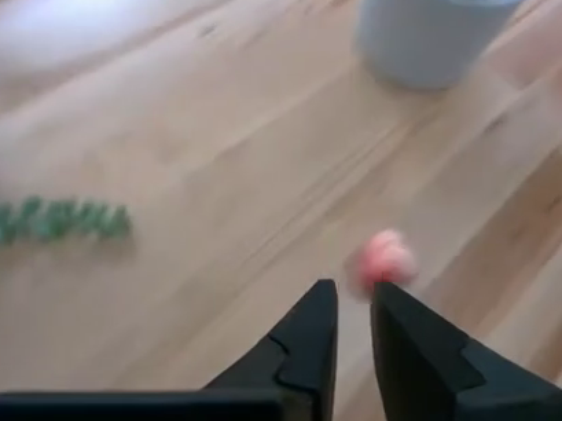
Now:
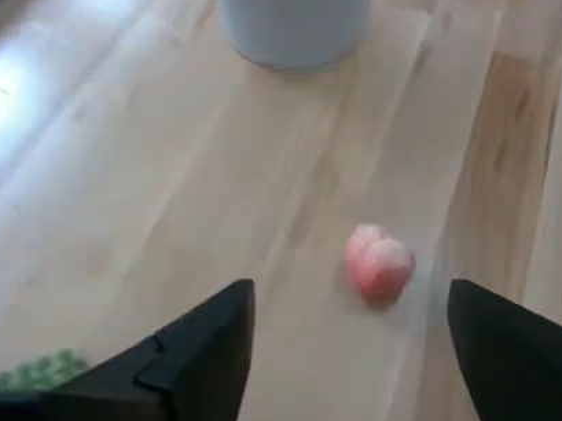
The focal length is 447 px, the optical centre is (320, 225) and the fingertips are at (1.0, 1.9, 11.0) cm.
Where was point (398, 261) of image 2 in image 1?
[404, 269]
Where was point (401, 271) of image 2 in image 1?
[403, 278]
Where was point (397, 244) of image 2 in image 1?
[409, 257]
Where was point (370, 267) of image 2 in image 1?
[381, 263]
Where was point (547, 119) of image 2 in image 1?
out of view
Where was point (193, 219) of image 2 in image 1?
[260, 158]
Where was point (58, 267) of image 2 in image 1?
[139, 142]
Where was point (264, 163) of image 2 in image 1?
[335, 143]
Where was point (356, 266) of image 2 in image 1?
[371, 258]
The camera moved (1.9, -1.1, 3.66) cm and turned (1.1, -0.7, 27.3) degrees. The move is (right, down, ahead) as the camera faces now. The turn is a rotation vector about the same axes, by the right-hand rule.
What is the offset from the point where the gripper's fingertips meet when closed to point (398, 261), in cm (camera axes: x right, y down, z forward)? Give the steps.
In image 1: (404, 269)
Lens distortion: small
Without the rotation = (404, 269) rotated by (-1.1, 0.7, -27.3) degrees = (422, 233)
Parallax in y = 233 - 261 = -28 px
Pixels from centre = 233 - 225 = 8 px
Depth = (focal length × move down - pixels from centre × move ahead) / parallax = (447 × (-1.1) - 8 × 3.66) / (-28) = (-491.7 - 29.28) / (-28) = -520.98 / (-28) = 18.6 cm
Right of the camera = (x - centre x) × depth / focal length = (398 - 320) × 18.6 / 447 = 3.2 cm
Down from the camera = (y - centre y) × depth / focal length = (261 - 225) × 18.6 / 447 = 1.5 cm
From the fingertips = (right, down, depth) - fingertips = (3.2, 1.5, 18.6) - (1.0, 1.9, 11.0) = (2.2, -0.4, 7.6) cm
Between the fingers? no
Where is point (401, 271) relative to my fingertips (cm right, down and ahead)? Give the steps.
In image 1: (403, 278)
Lens distortion: small
Without the rotation = (403, 278) rotated by (-1.1, 0.7, -27.3) degrees = (426, 241)
Parallax in y = 241 - 271 = -30 px
Pixels from centre = 241 - 225 = 16 px
Depth = (focal length × move down - pixels from centre × move ahead) / parallax = (447 × (-1.1) - 16 × 3.66) / (-30) = (-491.7 - 58.56) / (-30) = -550.26 / (-30) = 18.3 cm
Right of the camera = (x - centre x) × depth / focal length = (401 - 320) × 18.3 / 447 = 3.3 cm
Down from the camera = (y - centre y) × depth / focal length = (271 - 225) × 18.3 / 447 = 1.9 cm
From the fingertips = (right, down, depth) - fingertips = (3.3, 1.9, 18.3) - (1.0, 1.9, 11.0) = (2.3, 0.0, 7.3) cm
Between the fingers? no
